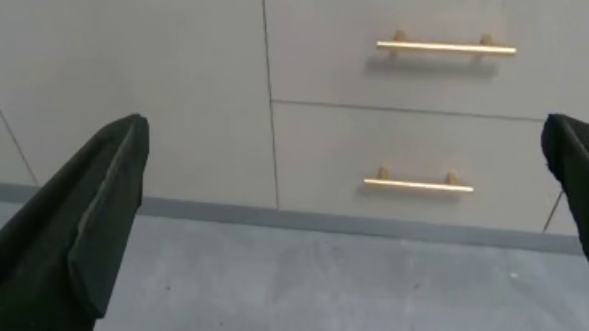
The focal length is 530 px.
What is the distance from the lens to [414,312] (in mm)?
806

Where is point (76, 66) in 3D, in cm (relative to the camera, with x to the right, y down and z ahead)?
(-28.0, -12.7, 68.2)

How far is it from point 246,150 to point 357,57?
0.721 feet

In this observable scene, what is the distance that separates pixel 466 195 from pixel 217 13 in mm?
418

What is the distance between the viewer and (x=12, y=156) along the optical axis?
2.712 feet

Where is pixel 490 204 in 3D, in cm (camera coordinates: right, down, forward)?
(28.0, 5.6, 74.9)

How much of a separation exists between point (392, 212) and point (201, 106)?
1.046 feet

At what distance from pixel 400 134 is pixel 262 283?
334 mm

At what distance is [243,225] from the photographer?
3.025 ft

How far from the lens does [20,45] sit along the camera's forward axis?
2.201 ft

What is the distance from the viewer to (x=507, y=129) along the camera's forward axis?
652 millimetres

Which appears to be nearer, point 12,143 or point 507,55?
point 507,55

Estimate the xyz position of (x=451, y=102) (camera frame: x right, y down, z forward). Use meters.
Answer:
(0.191, -0.077, 0.634)

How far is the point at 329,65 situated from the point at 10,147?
51.4 centimetres

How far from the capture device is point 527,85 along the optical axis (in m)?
0.60

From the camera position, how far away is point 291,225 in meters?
0.91

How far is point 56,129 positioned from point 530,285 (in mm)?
760

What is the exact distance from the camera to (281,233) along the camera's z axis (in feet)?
2.98

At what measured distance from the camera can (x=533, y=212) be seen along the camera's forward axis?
75.1 centimetres

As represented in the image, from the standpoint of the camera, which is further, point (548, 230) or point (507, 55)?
point (548, 230)
